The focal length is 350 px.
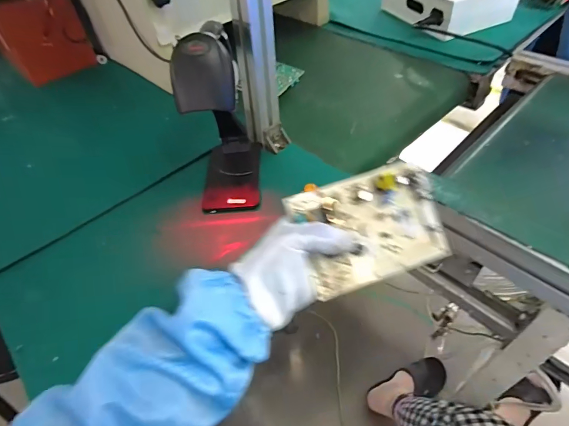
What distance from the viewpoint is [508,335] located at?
486mm

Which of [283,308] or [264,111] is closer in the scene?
[283,308]

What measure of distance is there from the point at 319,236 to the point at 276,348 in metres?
0.934

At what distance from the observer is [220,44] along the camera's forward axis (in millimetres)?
382

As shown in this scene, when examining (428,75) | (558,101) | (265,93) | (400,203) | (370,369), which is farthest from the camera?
(370,369)

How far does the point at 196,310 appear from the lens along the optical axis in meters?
0.265

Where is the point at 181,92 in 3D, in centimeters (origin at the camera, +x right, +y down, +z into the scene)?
(-11.4, -13.5, 39.4)

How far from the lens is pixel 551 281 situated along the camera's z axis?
1.277 feet

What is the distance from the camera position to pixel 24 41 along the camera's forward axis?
763 millimetres

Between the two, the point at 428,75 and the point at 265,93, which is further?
the point at 428,75

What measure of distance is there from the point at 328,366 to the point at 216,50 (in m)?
0.963

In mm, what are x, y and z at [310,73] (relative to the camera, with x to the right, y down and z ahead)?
(53, -285, 717)

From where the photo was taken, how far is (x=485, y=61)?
27.77 inches

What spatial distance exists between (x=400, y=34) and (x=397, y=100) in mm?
264

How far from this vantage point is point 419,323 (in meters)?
1.094

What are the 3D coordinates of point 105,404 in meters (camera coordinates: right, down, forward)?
(-0.125, 0.134, 0.247)

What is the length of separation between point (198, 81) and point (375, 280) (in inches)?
11.19

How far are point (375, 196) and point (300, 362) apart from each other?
946 millimetres

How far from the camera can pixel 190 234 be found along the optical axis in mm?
471

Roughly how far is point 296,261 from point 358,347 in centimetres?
90.0

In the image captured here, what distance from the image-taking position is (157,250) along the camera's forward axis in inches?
19.81

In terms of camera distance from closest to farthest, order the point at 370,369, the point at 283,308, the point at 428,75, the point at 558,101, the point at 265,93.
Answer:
the point at 283,308, the point at 265,93, the point at 558,101, the point at 428,75, the point at 370,369

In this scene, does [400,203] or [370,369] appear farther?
[370,369]
